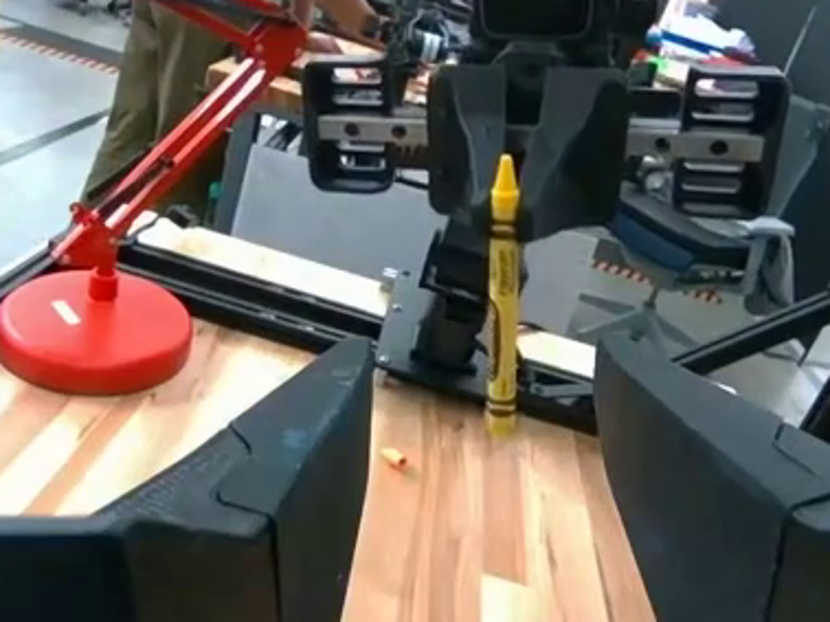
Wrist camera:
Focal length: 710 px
**Question:** From fingertips to the yellow crayon @ (503, 253), what's the distance? (Unit: centimetres)
**Answer:** Measured at the fingertips, my distance to the yellow crayon @ (503, 253) is 10.7 cm.

